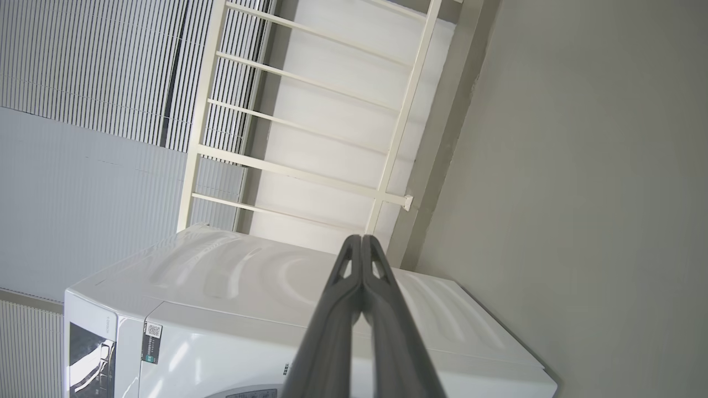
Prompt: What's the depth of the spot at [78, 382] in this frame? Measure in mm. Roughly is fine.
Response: 363

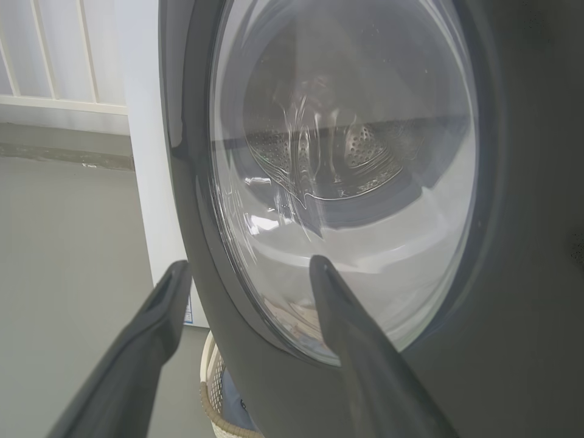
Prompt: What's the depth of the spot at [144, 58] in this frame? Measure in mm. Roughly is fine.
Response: 333

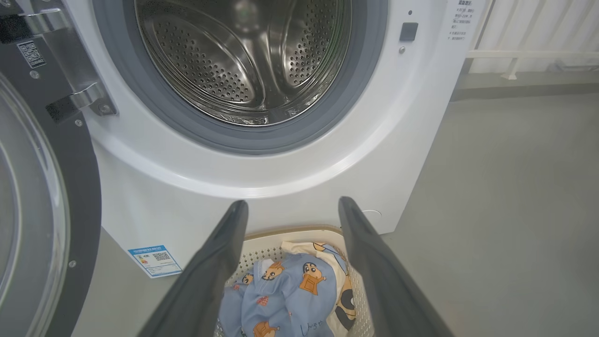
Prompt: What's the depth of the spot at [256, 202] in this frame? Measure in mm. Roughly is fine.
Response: 409

